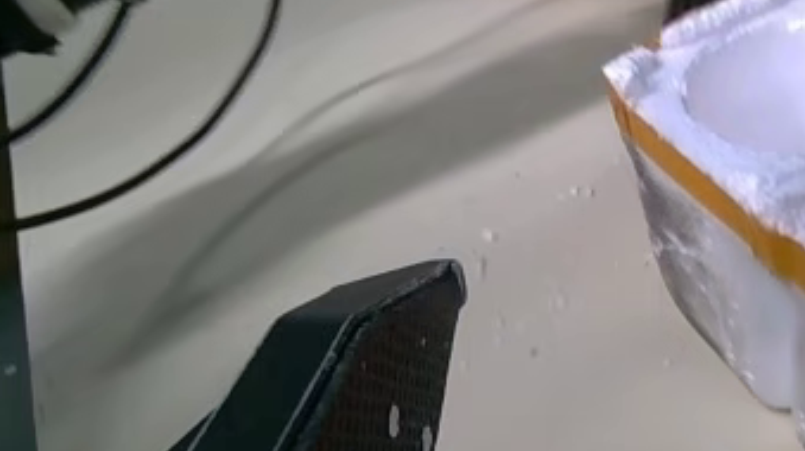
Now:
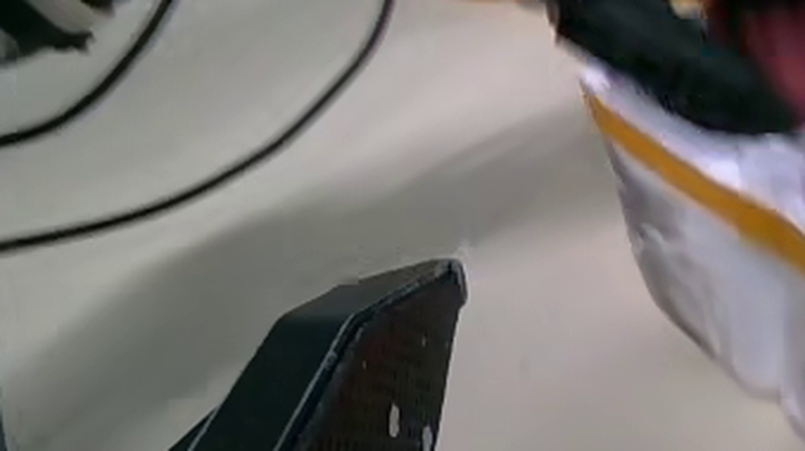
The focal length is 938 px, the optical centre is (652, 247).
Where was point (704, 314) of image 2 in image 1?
[717, 324]
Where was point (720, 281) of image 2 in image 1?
[732, 294]
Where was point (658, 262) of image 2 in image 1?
[676, 265]
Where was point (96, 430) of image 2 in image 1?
[118, 403]
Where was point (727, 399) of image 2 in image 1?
[740, 411]
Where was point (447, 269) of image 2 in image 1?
on the gripper
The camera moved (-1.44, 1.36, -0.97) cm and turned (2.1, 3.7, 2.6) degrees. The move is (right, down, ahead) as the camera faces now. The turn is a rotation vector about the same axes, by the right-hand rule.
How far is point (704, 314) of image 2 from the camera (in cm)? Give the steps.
In image 1: (717, 324)
Lens distortion: small
With the camera's turn undone = (717, 324) rotated by (-2.1, -3.7, -2.6) degrees = (661, 357)
Shift in x = 661 - 704 = -43 px
Pixels from centre = 661 - 652 = 9 px
Depth = (focal length * move right - pixels from centre * move ahead) / shift = (938 * (-1.44) - 9 * (-0.97)) / (-43) = (-1350.72 - (-8.73)) / (-43) = -1341.99 / (-43) = 31.2 cm
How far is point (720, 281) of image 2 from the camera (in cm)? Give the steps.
In image 1: (732, 294)
Lens distortion: small
With the camera's turn undone = (732, 294) rotated by (-2.1, -3.7, -2.6) degrees = (674, 326)
Shift in x = 674 - 720 = -46 px
Pixels from centre = 674 - 652 = 22 px
Depth = (focal length * move right - pixels from centre * move ahead) / shift = (938 * (-1.44) - 22 * (-0.97)) / (-46) = (-1350.72 - (-21.34)) / (-46) = -1329.38 / (-46) = 28.9 cm
